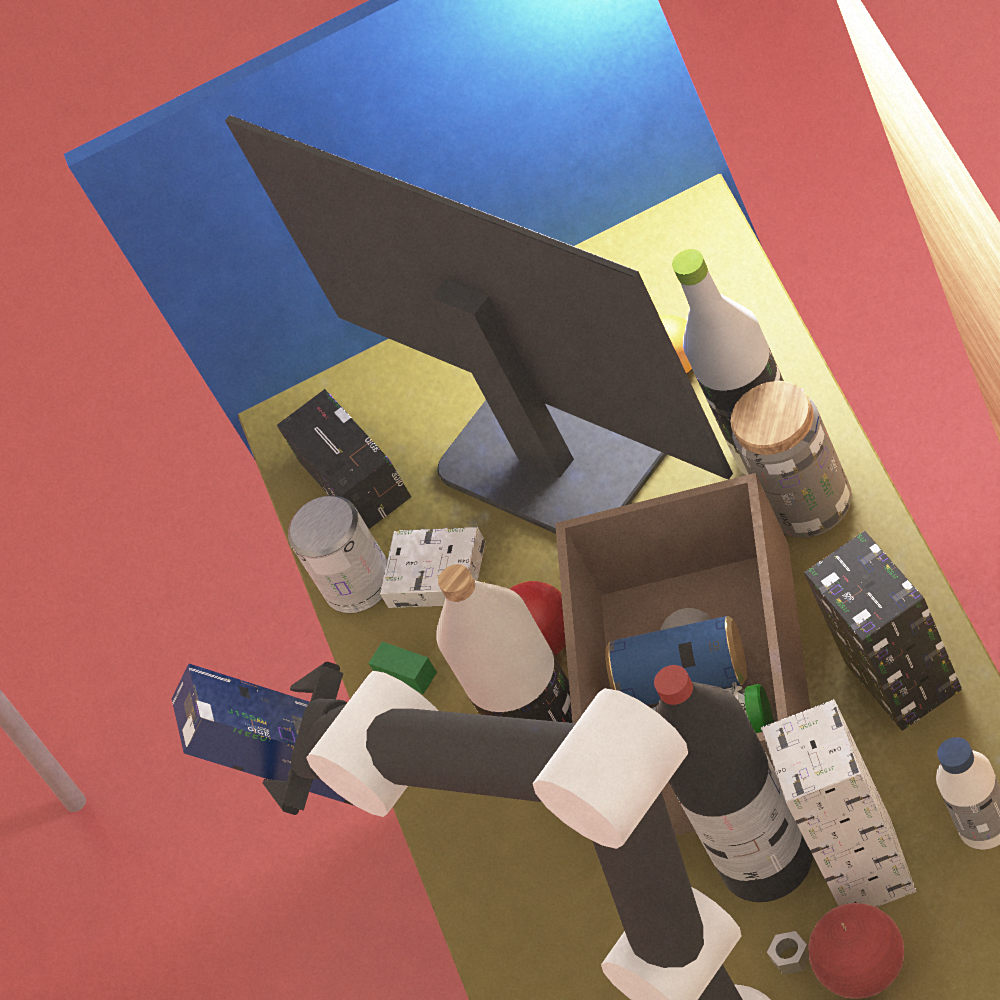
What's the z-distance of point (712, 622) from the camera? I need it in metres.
3.43 metres
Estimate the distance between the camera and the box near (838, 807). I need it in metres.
3.18 metres
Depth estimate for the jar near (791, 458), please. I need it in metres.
3.47 metres
